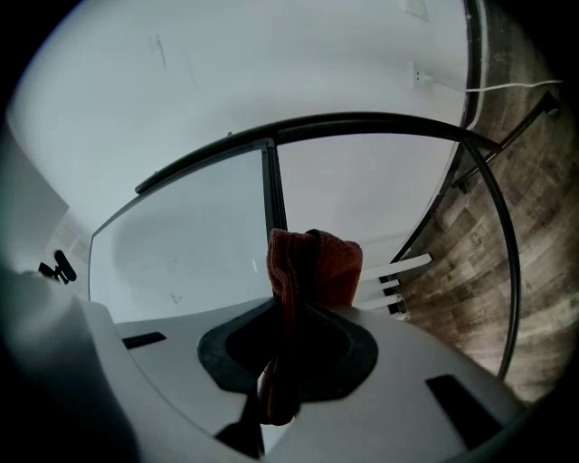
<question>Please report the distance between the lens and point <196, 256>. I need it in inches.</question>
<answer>approximately 5.8 inches</answer>
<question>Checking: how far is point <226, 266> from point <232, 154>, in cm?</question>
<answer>approximately 15.6 centimetres</answer>
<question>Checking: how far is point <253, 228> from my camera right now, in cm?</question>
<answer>approximately 14.3 centimetres</answer>
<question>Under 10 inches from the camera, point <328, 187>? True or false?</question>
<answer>false</answer>
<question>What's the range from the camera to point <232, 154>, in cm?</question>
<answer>approximately 17.6 centimetres</answer>
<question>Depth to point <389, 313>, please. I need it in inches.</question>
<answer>approximately 39.5 inches</answer>
